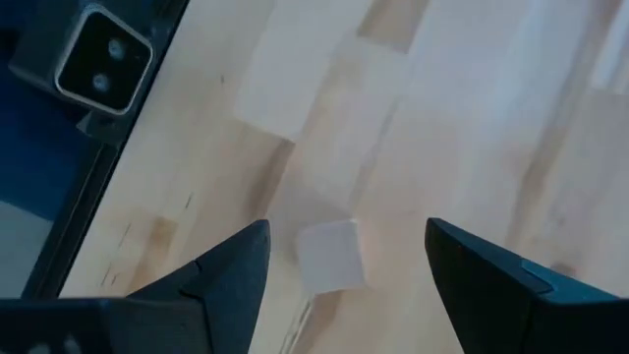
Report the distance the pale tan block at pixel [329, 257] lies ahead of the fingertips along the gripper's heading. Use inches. 2.0 in
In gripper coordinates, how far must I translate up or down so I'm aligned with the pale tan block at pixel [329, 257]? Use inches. 1.8 in down
